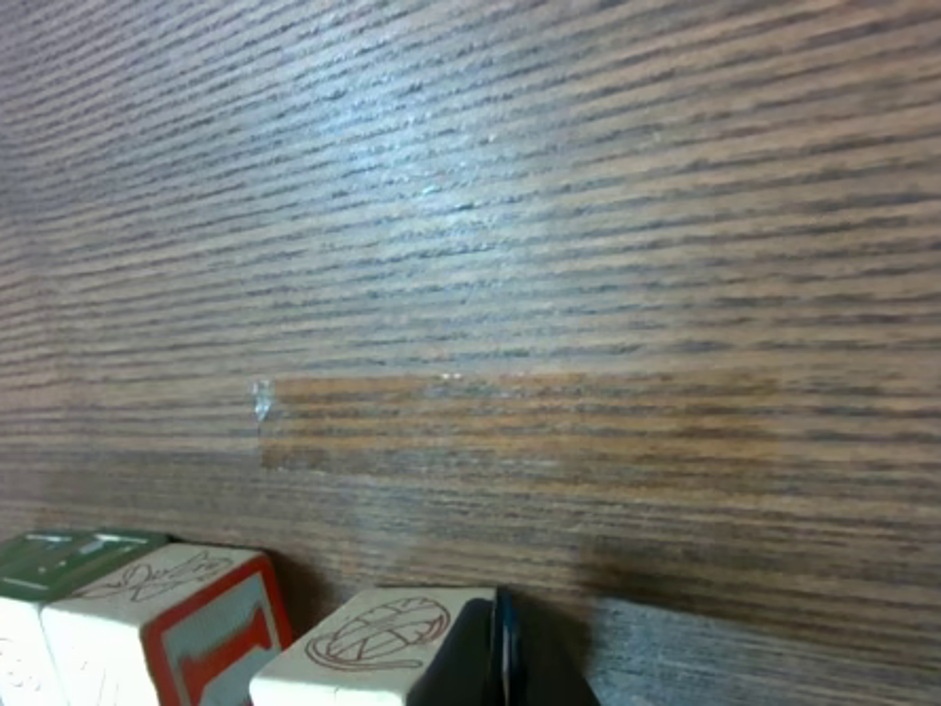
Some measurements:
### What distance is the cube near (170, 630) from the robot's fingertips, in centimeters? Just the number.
6.0

